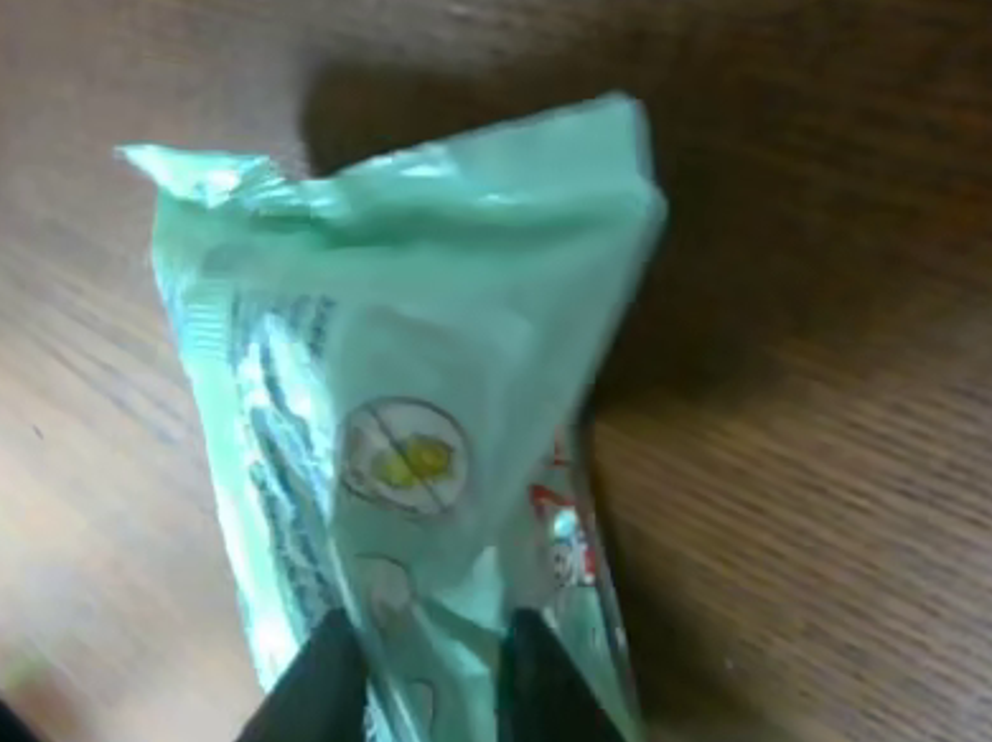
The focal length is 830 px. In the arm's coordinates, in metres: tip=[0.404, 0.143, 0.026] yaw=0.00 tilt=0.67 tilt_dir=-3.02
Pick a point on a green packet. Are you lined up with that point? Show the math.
Green packet: at (395, 293)
Spot straight below the gripper: (423, 653)
Offset right in the picture: about -0.014 m
Offset up in the picture: about 0.037 m
Picture right, in the arm's axes = (cos(yaw), sin(yaw)) = (cos(0.00), sin(0.00)) = (1.000, 0.000)
Picture up, in the arm's axes = (-sin(yaw), cos(yaw)) = (0.000, 1.000)
Move = offset right * picture right + offset up * picture up = -0.014 * (1.000, 0.000) + 0.037 * (0.000, 1.000) = (-0.014, 0.037) m
Target = tip + move = (0.404, 0.143) + (-0.014, 0.037) = (0.390, 0.180) m
Distance to move = sqrt((-0.014)^2 + 0.037^2) = 0.040 m
Lined up (within 0.02 m)? 0.040 >= 0.02, so no
